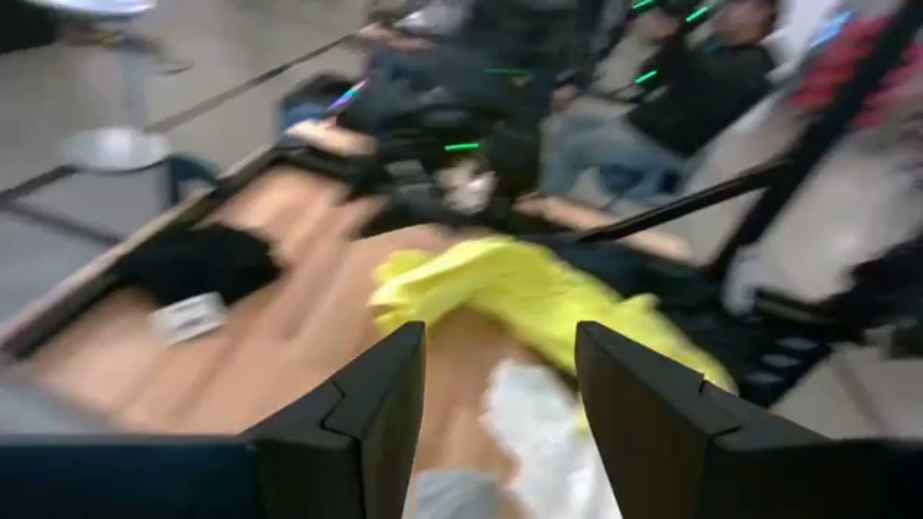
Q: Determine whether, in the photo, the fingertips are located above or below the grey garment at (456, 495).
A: Above.
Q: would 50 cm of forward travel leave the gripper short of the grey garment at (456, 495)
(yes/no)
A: No.
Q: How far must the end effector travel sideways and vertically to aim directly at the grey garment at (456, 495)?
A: Left by 1.9 cm, then down by 27.3 cm.
